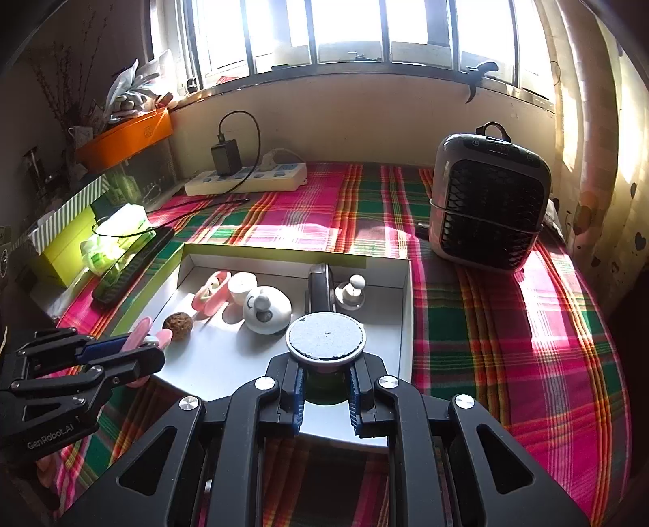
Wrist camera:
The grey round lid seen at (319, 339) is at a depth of 0.100 metres.
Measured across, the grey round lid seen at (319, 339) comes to 0.033 metres.
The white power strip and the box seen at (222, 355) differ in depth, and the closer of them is the box.
